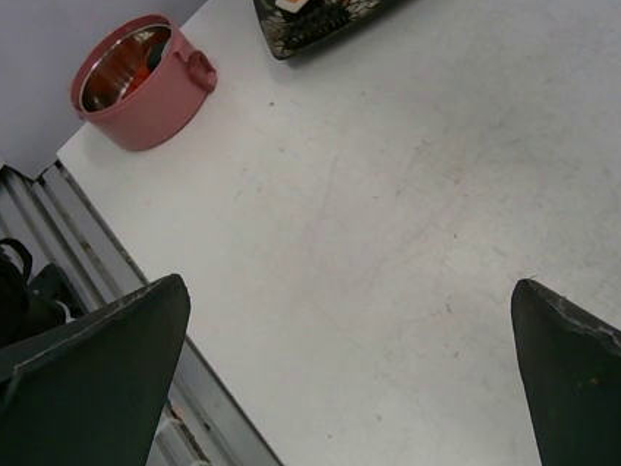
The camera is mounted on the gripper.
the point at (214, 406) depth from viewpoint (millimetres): 457
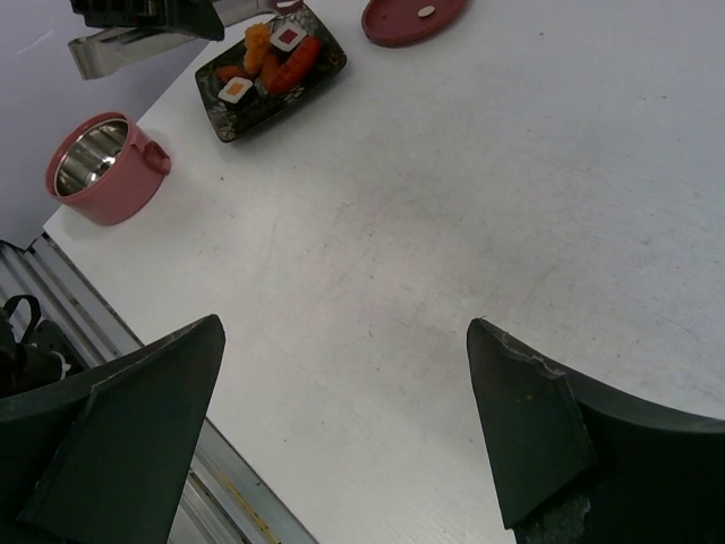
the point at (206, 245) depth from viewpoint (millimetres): 526
